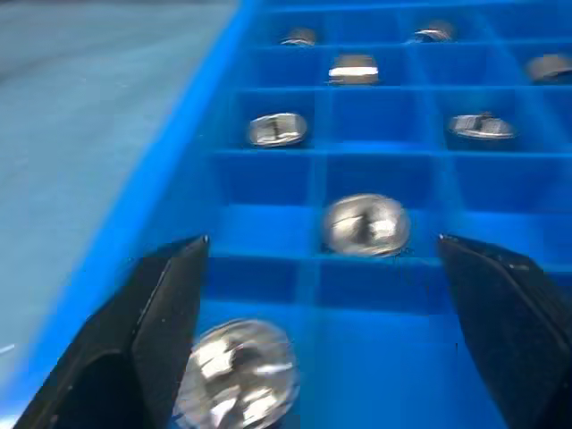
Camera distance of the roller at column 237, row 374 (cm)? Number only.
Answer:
10.7
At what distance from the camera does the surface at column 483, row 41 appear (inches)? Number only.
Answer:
8.9
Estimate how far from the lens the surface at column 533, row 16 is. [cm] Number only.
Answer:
23.8
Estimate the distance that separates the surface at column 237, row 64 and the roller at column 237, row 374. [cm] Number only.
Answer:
16.2
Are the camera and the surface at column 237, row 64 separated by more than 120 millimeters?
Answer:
Yep
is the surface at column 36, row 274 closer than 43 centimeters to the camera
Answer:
Yep
